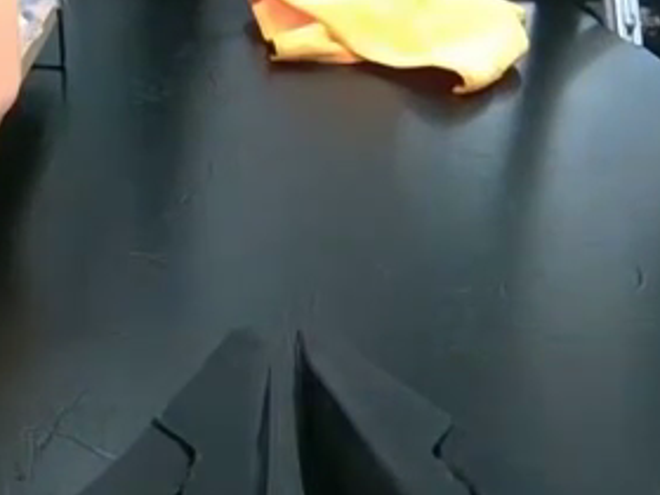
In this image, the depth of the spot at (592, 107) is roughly 21.1in.
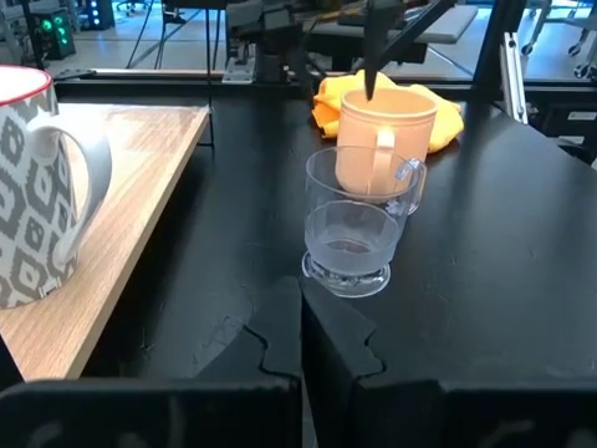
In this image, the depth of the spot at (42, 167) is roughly 6.8in.
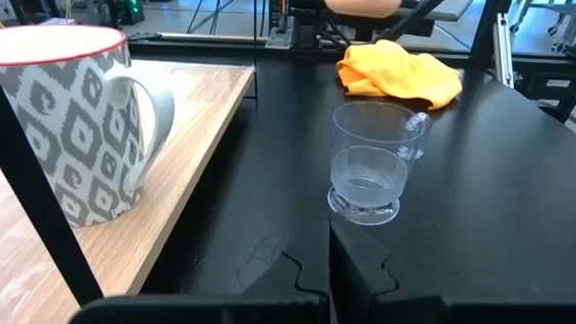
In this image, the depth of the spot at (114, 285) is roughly 6.9in.
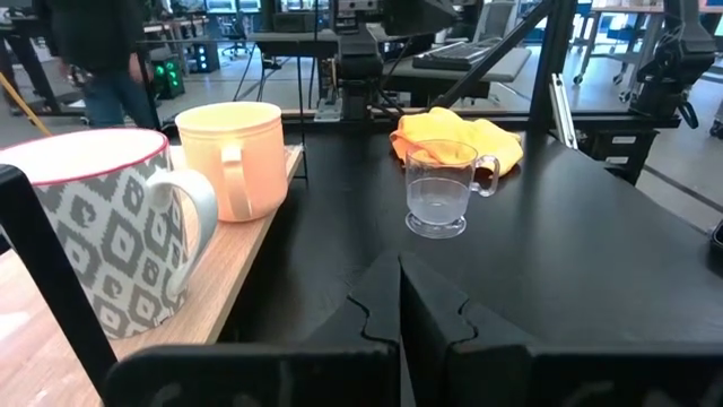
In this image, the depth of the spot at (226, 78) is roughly 187.7in.
